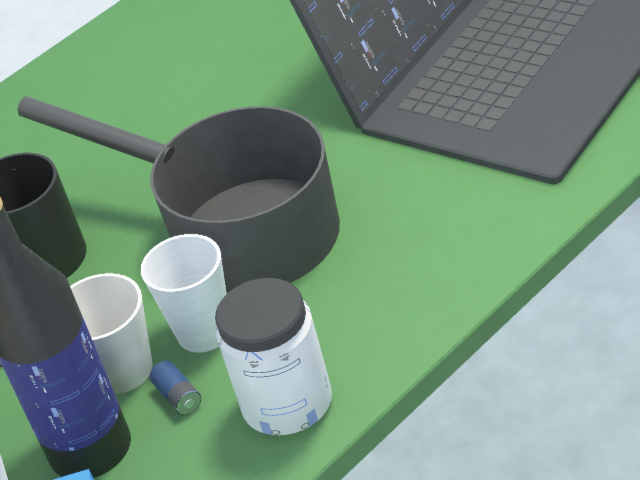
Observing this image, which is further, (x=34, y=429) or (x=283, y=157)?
(x=283, y=157)

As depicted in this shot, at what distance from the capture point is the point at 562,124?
5.102 feet

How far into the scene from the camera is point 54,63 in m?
1.831

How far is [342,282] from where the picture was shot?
4.804 ft

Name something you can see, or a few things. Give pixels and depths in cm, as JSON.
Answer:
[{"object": "laptop", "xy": [480, 74], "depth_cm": 164.1}]

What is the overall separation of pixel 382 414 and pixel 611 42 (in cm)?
53.4

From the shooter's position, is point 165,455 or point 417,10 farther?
point 417,10

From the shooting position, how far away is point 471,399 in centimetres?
235.1

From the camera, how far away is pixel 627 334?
7.836 ft

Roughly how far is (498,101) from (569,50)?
108 mm

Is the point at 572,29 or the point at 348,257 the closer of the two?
the point at 348,257

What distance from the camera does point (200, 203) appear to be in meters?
1.578

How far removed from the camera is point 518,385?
7.723ft

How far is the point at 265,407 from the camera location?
130.8 cm

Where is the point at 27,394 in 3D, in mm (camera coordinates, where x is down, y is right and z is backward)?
(127, -240, -1274)

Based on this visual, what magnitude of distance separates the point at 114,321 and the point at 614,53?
23.56 inches

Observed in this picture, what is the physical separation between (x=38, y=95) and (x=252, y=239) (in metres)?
0.476

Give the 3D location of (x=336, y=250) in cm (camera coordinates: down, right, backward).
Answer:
(1.0, 1.6, -149.9)
